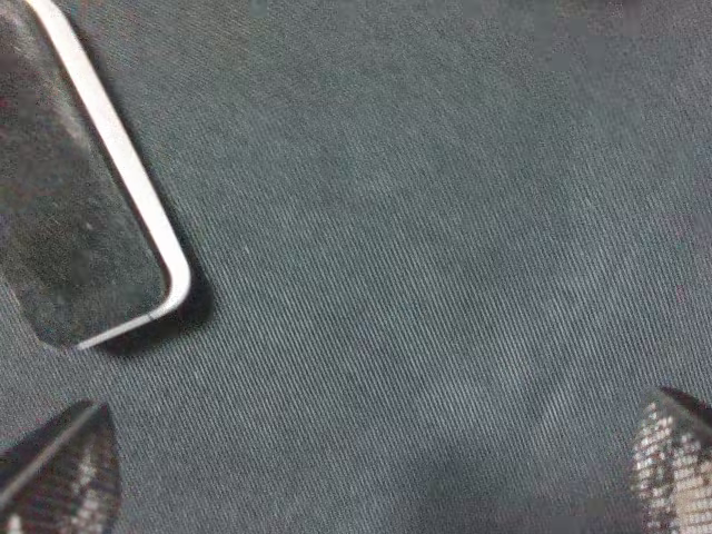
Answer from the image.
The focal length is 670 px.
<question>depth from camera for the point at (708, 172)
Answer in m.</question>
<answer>about 0.270 metres</answer>
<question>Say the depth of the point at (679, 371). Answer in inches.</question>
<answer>about 11.0 inches</answer>
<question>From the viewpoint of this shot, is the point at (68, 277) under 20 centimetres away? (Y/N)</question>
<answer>N</answer>
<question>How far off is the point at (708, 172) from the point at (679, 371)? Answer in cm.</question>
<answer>about 8.1 centimetres</answer>
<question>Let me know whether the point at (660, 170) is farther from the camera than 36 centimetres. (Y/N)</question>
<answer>N</answer>
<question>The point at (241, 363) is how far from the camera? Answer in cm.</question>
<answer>about 28.5 centimetres</answer>
